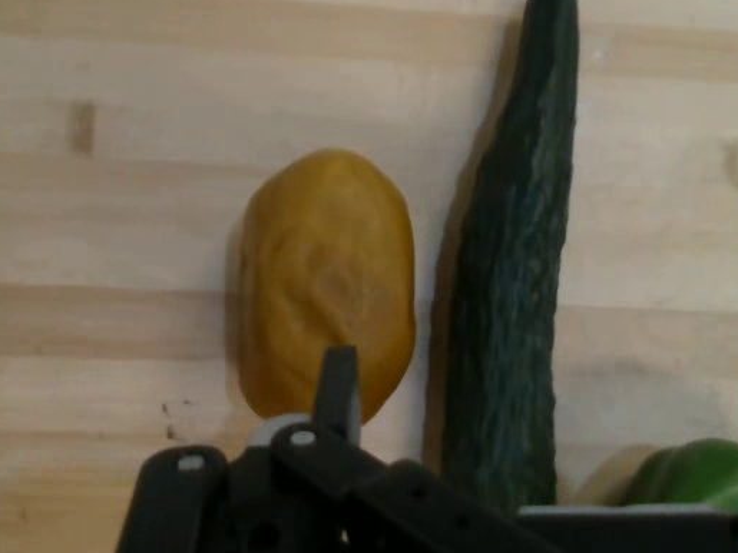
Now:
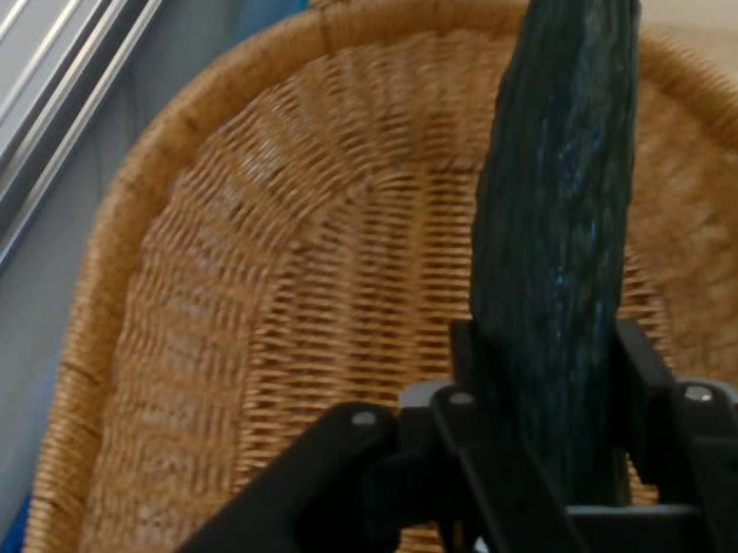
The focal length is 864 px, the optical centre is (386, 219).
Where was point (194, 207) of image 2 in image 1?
out of view
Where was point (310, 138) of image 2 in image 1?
out of view
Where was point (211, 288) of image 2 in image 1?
out of view
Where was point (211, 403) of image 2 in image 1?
out of view
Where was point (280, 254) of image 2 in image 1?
out of view
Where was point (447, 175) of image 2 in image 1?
out of view
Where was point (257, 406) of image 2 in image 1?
out of view
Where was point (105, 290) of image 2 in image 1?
out of view
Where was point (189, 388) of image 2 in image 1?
out of view
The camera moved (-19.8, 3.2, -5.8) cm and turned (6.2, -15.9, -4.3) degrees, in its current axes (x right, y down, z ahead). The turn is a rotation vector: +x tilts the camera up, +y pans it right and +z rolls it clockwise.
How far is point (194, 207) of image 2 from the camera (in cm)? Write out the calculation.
In image 1: out of view, so can't triangulate
Estimated depth ≈ 34.2 cm
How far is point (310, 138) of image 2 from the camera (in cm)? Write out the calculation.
In image 1: out of view, so can't triangulate
Estimated depth ≈ 36.4 cm
